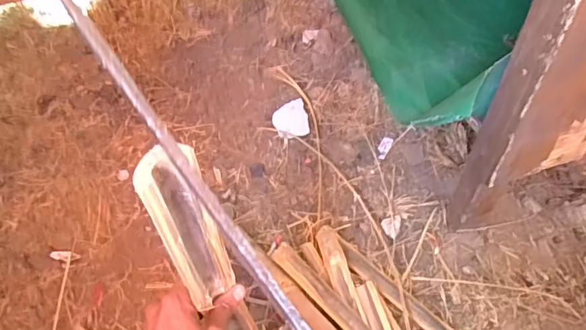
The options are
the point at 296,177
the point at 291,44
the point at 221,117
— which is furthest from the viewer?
the point at 291,44

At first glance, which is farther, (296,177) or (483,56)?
(296,177)

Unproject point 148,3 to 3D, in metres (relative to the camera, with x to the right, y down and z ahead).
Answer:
(-0.338, -0.378, 1.129)

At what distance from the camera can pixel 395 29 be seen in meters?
0.764

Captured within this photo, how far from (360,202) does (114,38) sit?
27.41 inches

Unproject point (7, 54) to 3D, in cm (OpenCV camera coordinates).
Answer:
(-66.2, -25.5, 111.8)

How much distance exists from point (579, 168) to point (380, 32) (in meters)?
0.445

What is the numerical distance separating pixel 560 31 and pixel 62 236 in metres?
0.790

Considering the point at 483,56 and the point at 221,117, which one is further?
the point at 221,117

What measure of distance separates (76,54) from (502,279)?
100.3 cm

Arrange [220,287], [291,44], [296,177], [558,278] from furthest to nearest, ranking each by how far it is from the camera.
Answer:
1. [291,44]
2. [296,177]
3. [558,278]
4. [220,287]

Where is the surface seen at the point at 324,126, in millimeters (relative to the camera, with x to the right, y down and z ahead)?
(61, -73, 922)

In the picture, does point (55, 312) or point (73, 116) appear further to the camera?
point (73, 116)

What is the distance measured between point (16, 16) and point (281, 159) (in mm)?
830

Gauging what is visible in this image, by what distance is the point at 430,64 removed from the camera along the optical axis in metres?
0.706

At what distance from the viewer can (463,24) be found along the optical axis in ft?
2.511

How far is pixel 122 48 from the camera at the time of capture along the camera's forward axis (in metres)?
1.085

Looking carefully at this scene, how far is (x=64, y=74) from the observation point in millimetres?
1066

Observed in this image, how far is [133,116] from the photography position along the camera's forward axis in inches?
38.44

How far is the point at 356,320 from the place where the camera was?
0.645 m

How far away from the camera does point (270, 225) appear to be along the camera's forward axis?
31.76 inches

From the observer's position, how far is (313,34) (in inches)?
42.01

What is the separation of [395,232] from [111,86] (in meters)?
0.667
